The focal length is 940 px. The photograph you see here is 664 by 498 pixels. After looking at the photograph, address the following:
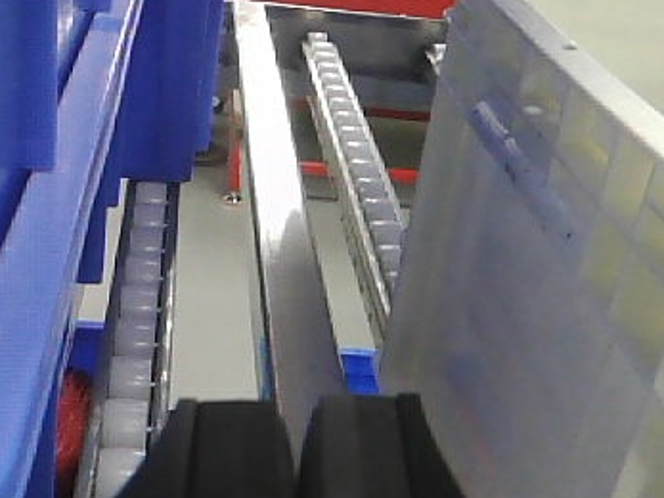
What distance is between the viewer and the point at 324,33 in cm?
116.3

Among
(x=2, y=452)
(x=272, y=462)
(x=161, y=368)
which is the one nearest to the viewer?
(x=272, y=462)

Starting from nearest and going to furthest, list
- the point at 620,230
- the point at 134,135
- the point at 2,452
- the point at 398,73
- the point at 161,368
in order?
the point at 2,452 → the point at 620,230 → the point at 161,368 → the point at 134,135 → the point at 398,73

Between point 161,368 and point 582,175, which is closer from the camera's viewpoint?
point 582,175

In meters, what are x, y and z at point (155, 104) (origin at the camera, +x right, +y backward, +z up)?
(-0.131, -0.693, 0.108)

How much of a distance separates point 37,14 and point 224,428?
0.194 metres

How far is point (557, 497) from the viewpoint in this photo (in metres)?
0.284

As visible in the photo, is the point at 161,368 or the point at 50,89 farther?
the point at 161,368

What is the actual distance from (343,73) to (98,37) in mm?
638

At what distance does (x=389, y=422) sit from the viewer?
109 millimetres

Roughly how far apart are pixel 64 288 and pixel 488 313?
0.166 metres

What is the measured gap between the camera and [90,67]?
1.302 ft

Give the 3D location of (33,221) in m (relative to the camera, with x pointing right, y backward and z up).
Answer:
(-0.084, -0.262, 0.008)

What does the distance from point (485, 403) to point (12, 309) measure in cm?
19.0

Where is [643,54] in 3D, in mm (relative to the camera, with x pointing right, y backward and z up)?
(145, -443, 90)

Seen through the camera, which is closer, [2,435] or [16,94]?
[2,435]

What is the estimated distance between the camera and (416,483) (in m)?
0.099

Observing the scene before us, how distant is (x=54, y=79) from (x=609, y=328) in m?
0.175

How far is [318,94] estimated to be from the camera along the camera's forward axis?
100.4 centimetres

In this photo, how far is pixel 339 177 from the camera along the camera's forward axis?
2.669 ft

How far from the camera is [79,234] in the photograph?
0.281 meters

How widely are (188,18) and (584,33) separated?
32.2cm

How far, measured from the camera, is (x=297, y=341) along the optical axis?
1.676 feet
